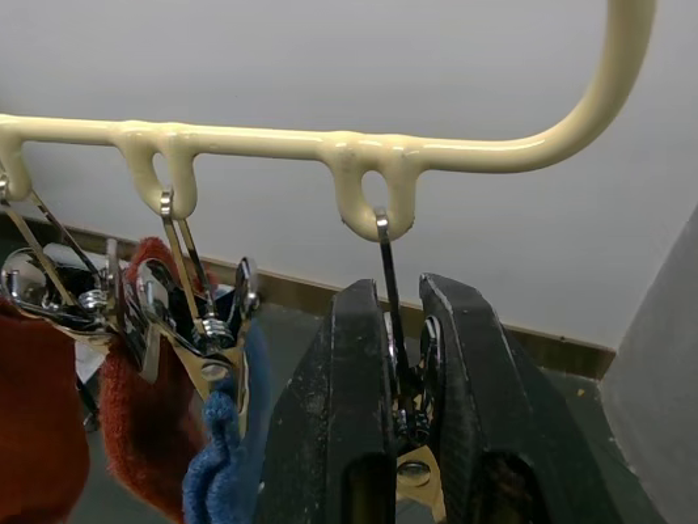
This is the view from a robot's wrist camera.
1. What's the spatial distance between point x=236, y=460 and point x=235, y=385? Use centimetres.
Roughly 1.9 cm
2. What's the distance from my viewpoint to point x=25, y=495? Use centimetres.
Roughly 25.5 cm
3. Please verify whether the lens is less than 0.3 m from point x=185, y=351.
Yes
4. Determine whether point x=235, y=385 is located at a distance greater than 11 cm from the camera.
Yes
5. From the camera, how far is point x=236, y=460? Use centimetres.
Roughly 14.0 cm
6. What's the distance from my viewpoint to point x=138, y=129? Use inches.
Roughly 4.8 in
